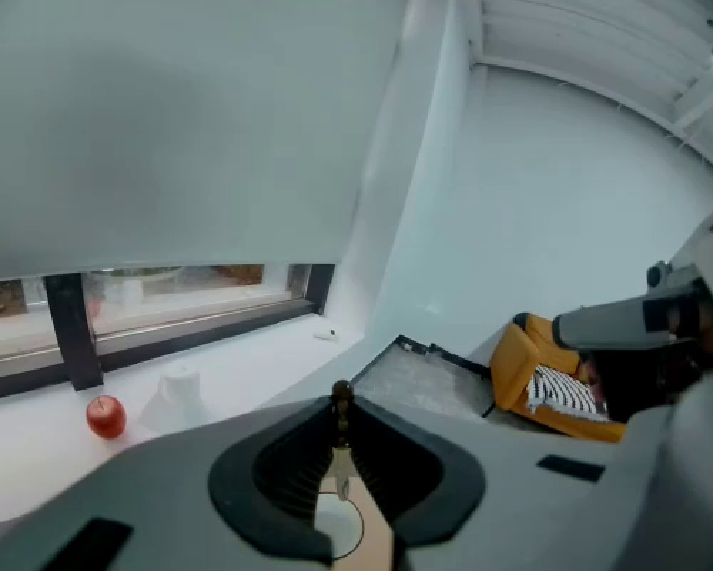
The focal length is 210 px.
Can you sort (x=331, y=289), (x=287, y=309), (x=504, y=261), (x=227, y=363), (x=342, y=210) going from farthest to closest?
1. (x=504, y=261)
2. (x=331, y=289)
3. (x=287, y=309)
4. (x=342, y=210)
5. (x=227, y=363)

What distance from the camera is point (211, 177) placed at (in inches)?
14.27

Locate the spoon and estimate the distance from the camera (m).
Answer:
[338,396], 0.108 m

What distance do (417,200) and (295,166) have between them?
0.60 meters

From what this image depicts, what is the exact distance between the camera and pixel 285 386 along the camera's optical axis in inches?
20.93

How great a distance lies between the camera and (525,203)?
140.1 centimetres

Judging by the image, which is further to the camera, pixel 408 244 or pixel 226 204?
pixel 408 244

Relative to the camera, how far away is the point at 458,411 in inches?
46.37

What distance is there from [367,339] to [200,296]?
2.463 ft

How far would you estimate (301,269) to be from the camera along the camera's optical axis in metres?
1.06

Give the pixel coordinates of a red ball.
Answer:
[104, 417]

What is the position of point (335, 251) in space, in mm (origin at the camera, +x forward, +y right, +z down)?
(875, -84, -138)

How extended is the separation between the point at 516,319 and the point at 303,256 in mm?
1688

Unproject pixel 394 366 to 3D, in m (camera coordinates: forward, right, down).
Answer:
(1.514, 0.282, 0.591)

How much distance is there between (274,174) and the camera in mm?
497

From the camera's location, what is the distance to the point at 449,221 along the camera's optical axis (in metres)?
1.65

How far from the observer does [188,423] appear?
31.4cm

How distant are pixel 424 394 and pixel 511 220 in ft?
4.72

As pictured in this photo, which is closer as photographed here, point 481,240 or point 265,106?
point 265,106
